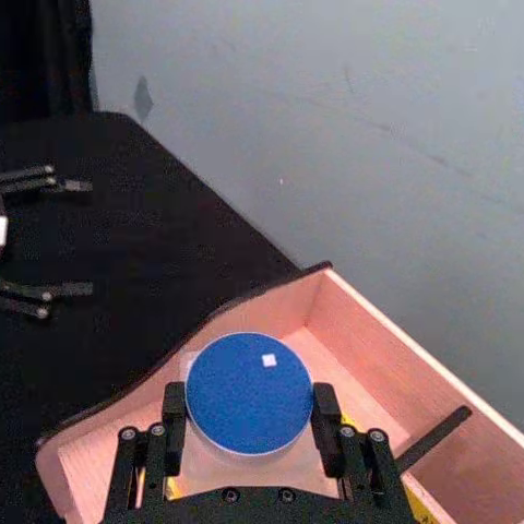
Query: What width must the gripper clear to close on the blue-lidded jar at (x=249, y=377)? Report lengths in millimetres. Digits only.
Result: 44
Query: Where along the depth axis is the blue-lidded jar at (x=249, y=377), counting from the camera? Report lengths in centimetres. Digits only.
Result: 15.6
